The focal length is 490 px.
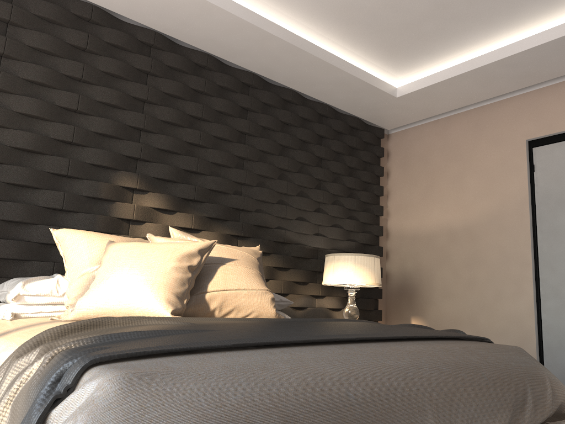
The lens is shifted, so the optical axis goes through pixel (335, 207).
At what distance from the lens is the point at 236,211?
3.61m

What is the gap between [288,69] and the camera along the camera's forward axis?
3.76 meters

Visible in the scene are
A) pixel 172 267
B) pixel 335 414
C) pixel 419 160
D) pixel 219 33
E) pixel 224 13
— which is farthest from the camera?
pixel 419 160

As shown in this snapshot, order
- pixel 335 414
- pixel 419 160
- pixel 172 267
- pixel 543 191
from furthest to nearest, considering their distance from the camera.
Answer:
pixel 419 160 → pixel 543 191 → pixel 172 267 → pixel 335 414

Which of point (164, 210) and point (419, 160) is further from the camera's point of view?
point (419, 160)

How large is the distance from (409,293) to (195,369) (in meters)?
3.66

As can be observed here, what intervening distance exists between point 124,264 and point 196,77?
1868 mm

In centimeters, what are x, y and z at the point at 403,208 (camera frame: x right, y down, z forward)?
(66, 2, 477)

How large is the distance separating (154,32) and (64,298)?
6.20 feet

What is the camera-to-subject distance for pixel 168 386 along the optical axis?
0.97 m

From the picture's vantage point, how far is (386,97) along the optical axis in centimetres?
420

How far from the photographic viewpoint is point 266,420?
1.00 meters

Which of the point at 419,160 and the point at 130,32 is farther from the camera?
the point at 419,160

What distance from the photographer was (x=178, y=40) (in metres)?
3.50

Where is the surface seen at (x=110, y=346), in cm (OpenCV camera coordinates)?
(-53, 33, 115)

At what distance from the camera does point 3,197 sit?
2570 millimetres

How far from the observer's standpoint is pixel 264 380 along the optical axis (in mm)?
1094

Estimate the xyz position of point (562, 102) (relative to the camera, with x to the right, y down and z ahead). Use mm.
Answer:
(1765, -815, 3779)

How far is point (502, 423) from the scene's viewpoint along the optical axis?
158cm

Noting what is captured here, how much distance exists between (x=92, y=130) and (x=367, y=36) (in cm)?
200

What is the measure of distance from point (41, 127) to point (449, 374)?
2.56 metres

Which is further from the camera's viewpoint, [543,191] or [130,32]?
[543,191]

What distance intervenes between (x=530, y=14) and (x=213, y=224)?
2610mm
